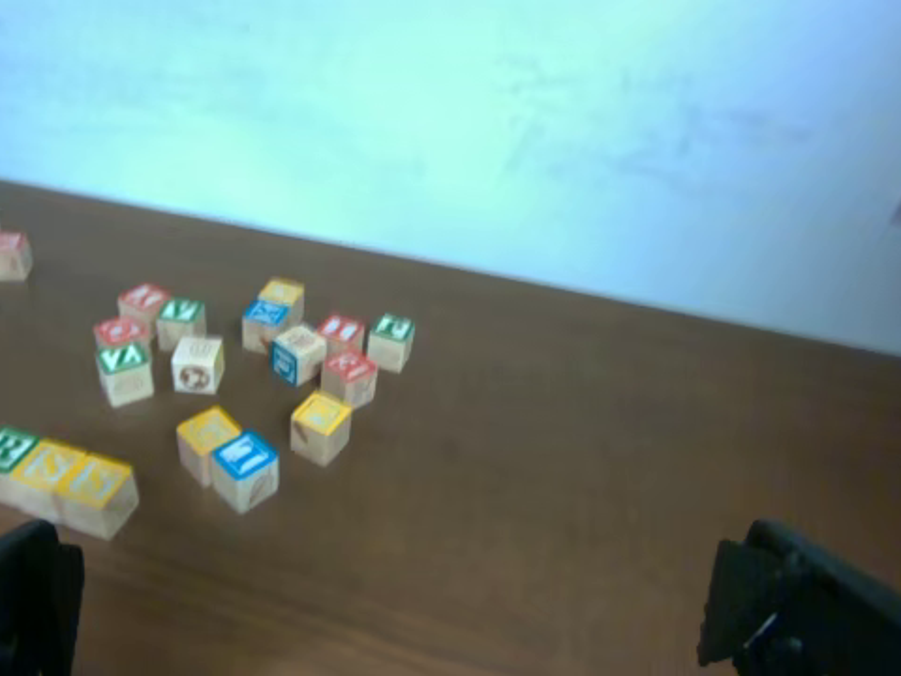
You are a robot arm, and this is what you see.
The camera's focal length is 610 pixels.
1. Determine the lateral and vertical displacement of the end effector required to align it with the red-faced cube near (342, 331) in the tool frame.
left 2.0 cm; down 12.4 cm
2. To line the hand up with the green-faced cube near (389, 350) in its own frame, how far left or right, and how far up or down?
right 1.7 cm; down 13.9 cm
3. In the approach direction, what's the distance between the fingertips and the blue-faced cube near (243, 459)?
~23.0 cm
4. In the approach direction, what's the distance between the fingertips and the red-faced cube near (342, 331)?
~36.6 cm
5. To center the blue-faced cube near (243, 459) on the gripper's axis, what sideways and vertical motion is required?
left 7.4 cm; down 14.8 cm
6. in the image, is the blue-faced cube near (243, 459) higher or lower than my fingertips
higher
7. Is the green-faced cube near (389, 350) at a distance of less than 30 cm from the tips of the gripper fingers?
nope
